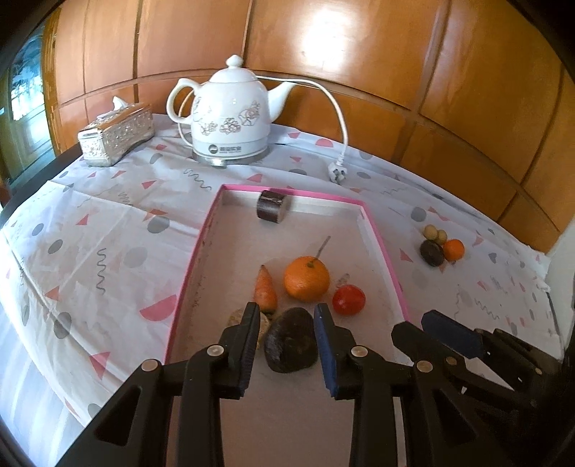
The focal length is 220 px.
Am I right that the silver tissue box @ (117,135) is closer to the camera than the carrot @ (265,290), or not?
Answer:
No
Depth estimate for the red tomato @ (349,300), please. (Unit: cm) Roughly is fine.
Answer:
18 cm
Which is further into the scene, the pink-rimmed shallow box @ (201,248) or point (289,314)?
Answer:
The pink-rimmed shallow box @ (201,248)
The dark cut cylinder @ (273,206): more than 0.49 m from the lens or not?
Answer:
No
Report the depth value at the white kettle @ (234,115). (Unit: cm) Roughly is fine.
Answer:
29 cm
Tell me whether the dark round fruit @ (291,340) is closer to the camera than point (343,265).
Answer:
Yes
